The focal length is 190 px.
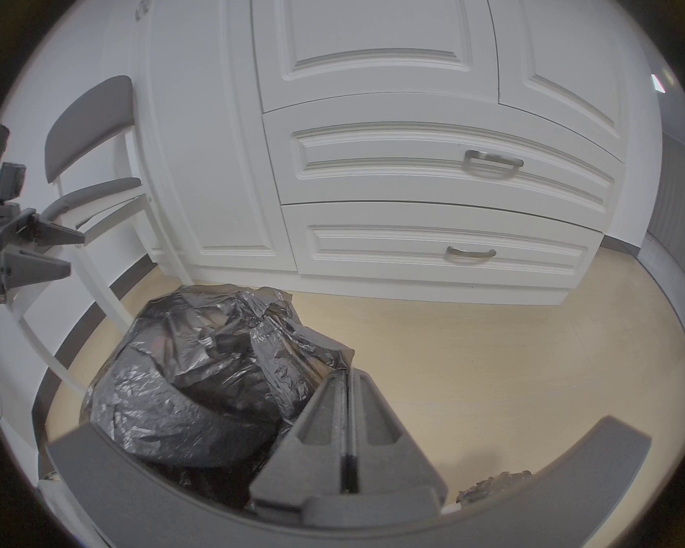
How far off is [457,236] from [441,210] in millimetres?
69

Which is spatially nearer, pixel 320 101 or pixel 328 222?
pixel 320 101

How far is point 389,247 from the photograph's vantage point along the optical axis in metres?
0.385

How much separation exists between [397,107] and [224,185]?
387 millimetres

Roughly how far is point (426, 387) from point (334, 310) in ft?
0.911

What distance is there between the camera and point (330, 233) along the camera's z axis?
396mm

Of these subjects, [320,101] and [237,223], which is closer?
[320,101]

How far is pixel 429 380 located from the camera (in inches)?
12.32

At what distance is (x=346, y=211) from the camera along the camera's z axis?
355 millimetres

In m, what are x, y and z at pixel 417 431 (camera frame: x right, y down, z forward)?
(0.125, 0.263, 0.246)

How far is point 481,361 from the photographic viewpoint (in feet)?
1.043

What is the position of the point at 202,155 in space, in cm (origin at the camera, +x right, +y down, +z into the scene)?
(-32.2, -27.1, 32.4)

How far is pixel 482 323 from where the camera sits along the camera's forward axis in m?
0.389

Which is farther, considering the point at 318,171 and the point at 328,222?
the point at 328,222

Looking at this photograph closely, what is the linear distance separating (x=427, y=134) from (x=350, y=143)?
12.5cm

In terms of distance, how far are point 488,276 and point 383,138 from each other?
368mm

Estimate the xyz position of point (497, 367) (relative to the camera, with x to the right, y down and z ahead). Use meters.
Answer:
(0.323, 0.195, 0.297)

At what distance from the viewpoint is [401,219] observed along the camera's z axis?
1.119ft

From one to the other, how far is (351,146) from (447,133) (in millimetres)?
159

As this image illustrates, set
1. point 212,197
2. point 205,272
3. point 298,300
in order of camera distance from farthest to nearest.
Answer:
point 205,272 > point 298,300 > point 212,197

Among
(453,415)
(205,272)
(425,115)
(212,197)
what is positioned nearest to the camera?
(425,115)

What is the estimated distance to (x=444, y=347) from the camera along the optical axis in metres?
0.362

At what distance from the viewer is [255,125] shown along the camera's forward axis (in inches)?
10.87
